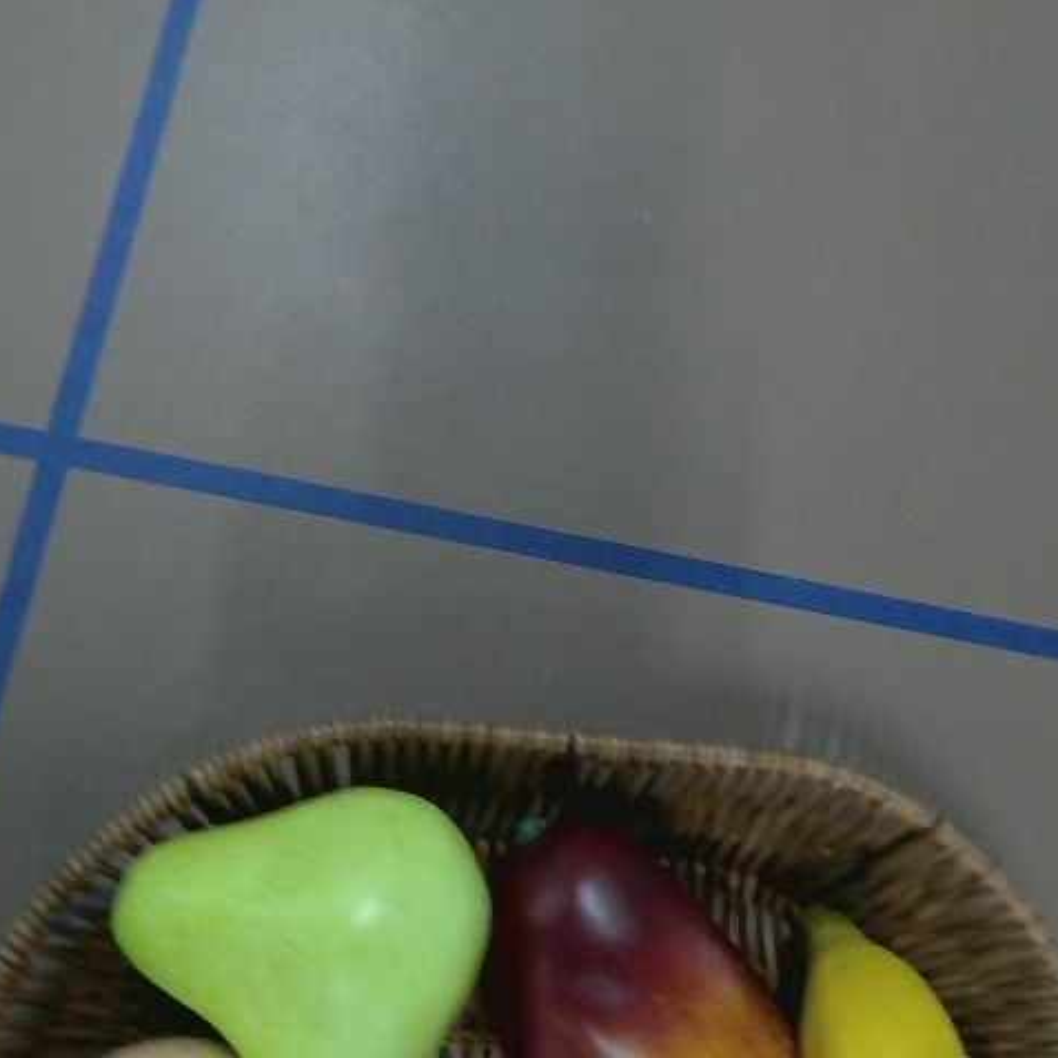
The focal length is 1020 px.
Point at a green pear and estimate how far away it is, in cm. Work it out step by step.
Location: (322, 923)
Opposite edges: (112, 922), (489, 922)
Apparent size = 489 - 112 = 377 px
Real size ≈ 8.2 cm
Depth = focal length · real size / apparent size = 1020 · 8.2 / 377 = 22.2 cm
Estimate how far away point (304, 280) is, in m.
0.31
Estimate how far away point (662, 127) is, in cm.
32.4
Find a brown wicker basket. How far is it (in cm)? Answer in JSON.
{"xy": [755, 830], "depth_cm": 26.1}
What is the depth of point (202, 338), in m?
0.30
